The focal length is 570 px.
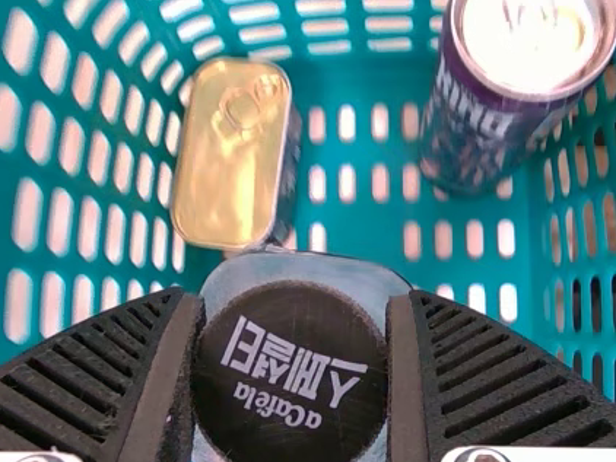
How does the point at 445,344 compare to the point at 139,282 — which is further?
the point at 139,282

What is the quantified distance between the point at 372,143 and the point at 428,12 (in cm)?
8.2

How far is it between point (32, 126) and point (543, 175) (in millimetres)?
244

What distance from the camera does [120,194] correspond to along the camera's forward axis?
0.885 feet

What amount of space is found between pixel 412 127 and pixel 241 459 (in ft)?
0.882

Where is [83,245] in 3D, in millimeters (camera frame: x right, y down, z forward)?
(-94, 6, 243)

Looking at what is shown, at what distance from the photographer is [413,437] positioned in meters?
0.080

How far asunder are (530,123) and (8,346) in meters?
0.199

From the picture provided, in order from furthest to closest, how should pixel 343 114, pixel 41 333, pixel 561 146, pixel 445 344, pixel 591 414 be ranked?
1. pixel 343 114
2. pixel 561 146
3. pixel 41 333
4. pixel 445 344
5. pixel 591 414

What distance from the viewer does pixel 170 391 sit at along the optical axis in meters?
0.090

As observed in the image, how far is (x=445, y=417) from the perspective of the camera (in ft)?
0.270

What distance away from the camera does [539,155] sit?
0.302m

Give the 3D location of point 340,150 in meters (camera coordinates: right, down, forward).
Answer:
(0.020, -0.048, 0.345)

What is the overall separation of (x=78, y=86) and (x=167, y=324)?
0.169 m

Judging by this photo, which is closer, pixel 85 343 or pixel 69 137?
pixel 85 343

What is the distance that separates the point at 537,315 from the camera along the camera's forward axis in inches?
12.06

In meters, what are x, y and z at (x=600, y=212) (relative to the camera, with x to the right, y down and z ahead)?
(0.127, -0.008, 0.240)

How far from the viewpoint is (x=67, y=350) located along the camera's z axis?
0.098 meters

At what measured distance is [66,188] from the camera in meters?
0.235

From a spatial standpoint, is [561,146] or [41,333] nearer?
[41,333]

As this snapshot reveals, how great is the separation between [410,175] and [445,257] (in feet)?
0.172

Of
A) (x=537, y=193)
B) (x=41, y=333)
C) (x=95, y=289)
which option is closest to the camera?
(x=41, y=333)

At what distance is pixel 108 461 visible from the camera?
2.98 inches
